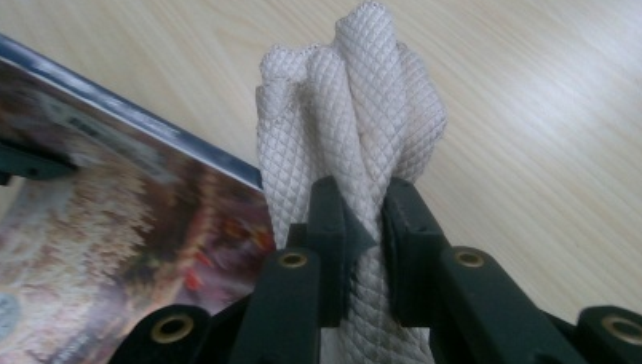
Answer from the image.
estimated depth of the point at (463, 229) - 0.20 m.
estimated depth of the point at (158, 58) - 0.25 m.
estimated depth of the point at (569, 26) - 0.29 m.
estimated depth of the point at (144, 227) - 0.18 m.
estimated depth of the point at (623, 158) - 0.23 m.
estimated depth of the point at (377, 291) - 0.08 m.
